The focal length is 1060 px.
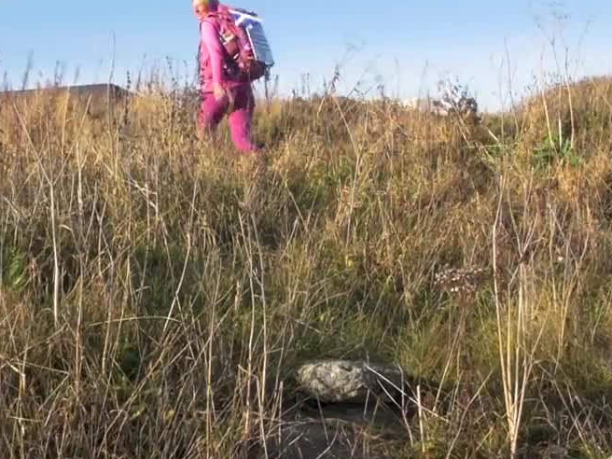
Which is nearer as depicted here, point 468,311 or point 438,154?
point 468,311

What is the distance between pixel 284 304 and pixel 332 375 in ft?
0.96

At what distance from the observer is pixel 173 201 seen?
4.66 metres

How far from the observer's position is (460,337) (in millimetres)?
3335

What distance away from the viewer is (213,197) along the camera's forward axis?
5.00 metres

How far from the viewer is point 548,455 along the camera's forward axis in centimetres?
311

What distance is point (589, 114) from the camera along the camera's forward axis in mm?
8649

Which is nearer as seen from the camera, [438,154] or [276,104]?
[438,154]

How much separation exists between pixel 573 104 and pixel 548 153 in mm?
2024

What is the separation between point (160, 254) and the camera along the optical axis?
410 cm

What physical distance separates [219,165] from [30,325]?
107 inches

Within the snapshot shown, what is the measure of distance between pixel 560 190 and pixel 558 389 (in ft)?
9.81

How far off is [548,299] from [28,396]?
191 cm

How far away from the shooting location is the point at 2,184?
4269mm

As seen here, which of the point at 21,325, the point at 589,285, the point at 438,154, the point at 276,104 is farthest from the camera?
the point at 276,104

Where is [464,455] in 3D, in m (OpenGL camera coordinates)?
(0.44, -0.63, -3.06)

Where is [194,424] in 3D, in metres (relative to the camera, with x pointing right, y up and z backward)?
(-0.29, -0.50, -2.75)

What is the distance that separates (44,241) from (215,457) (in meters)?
1.51

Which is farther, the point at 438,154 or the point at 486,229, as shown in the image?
the point at 438,154

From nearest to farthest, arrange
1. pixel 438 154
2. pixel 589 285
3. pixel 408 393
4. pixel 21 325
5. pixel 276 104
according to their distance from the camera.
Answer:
pixel 21 325 → pixel 408 393 → pixel 589 285 → pixel 438 154 → pixel 276 104

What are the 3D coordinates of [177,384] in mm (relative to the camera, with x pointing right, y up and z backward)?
(-353, -429, -2928)

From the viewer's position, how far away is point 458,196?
18.5ft

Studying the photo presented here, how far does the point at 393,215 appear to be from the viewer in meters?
5.18
